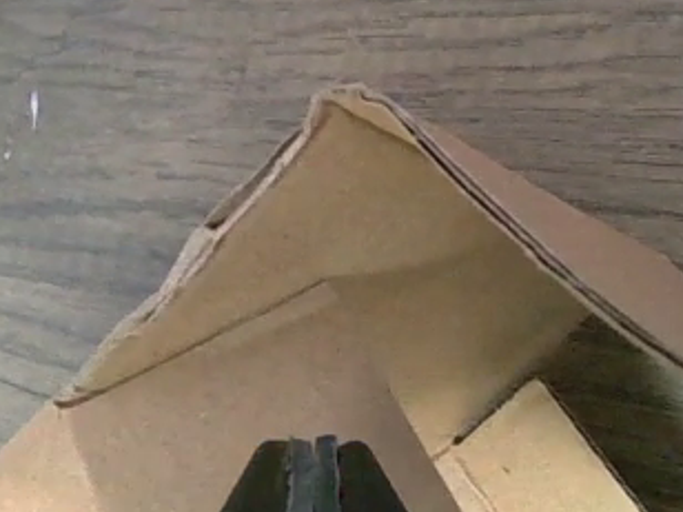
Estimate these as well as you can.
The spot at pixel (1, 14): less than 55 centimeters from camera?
Yes.
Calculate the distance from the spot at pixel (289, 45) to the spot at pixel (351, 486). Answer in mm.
Approx. 144 millimeters.
